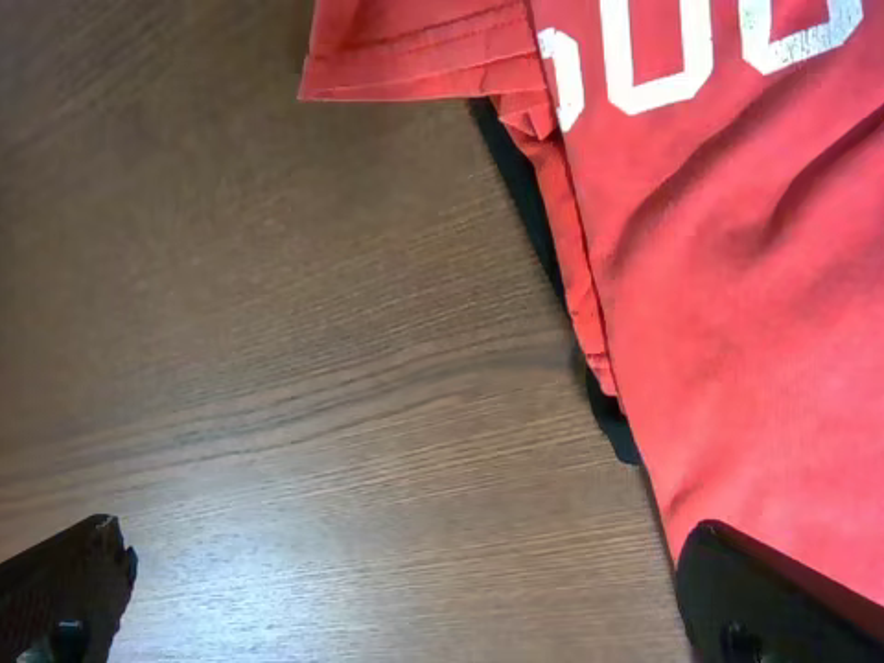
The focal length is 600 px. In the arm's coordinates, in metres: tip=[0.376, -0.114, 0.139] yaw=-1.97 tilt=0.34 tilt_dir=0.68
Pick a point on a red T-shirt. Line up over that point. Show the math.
Red T-shirt: at (754, 135)
Where the gripper would land: (520, 324)
Gap right in the image ≈ 0.064 m
Gap up in the image ≈ 0.068 m
Image right, in the arm's axes = (cos(yaw), sin(yaw)) = (cos(-1.97), sin(-1.97)) = (-0.389, -0.921)
Image up, in the arm's axes = (-sin(yaw), cos(yaw)) = (0.921, -0.389)
Move = gap right × image right + gap up × image up = 0.064 × (-0.389, -0.921) + 0.068 × (0.921, -0.389) = (0.038, -0.085) m
New position = tip + move = (0.376, -0.114) + (0.038, -0.085) = (0.414, -0.199) m
Distance to move = √(0.038² + (-0.085)²) = 0.093 m
Lined up already (within 0.02 m)? 0.093 ≥ 0.02, so no
